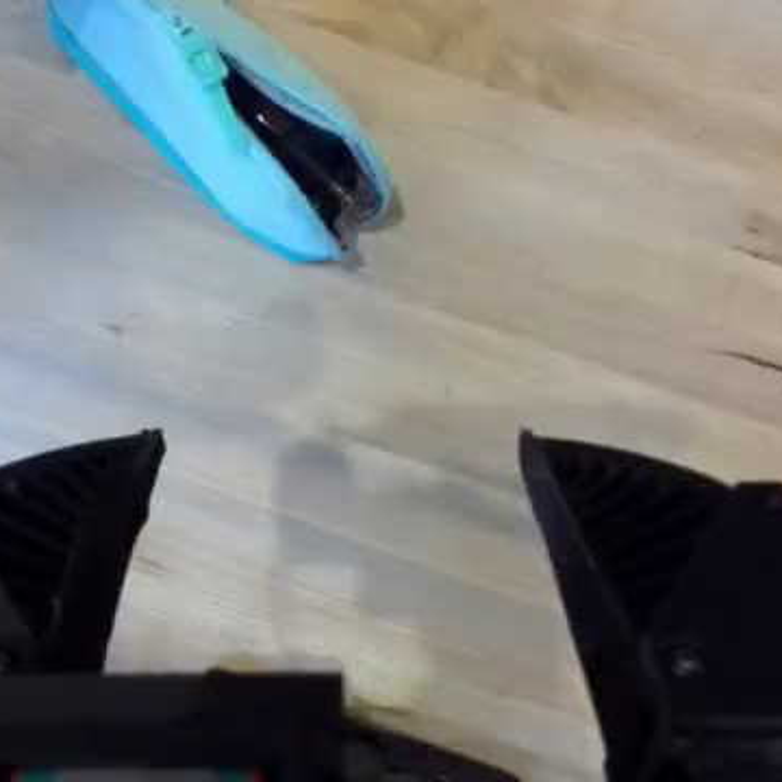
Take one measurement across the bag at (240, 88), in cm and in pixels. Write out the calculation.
Physical size ≈ 9.2 cm
Opposite edges: (169, 160), (282, 48)
Size in the image = sqrt((282 - 169)^2 + (160 - 48)^2) = 159 px
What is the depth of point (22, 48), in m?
0.48
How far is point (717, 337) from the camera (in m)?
0.47
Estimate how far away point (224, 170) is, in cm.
42.8
